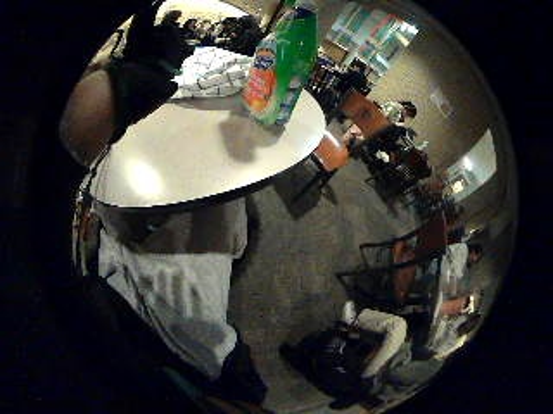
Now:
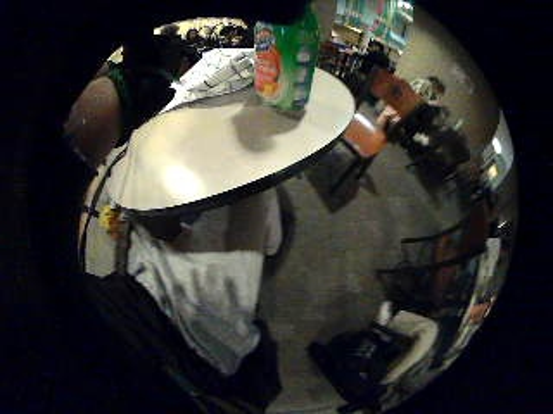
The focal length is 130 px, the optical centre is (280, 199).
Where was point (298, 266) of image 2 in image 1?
[262, 270]
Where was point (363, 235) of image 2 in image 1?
[323, 240]
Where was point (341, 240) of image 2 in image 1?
[302, 245]
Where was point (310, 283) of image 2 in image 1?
[274, 287]
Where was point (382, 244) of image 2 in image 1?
[341, 248]
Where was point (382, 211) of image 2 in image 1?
[341, 219]
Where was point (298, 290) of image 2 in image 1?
[263, 294]
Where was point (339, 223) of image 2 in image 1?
[301, 229]
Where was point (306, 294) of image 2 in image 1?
[271, 297]
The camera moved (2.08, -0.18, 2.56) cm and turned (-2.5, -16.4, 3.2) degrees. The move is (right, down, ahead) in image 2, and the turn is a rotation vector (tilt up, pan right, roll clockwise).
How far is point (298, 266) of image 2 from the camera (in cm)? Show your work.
In image 1: (262, 270)
Lens distortion: too large to triangulate
Estimated depth ≈ 84.0 cm
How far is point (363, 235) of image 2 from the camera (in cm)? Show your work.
In image 1: (323, 240)
Lens distortion: too large to triangulate
Estimated depth ≈ 96.4 cm
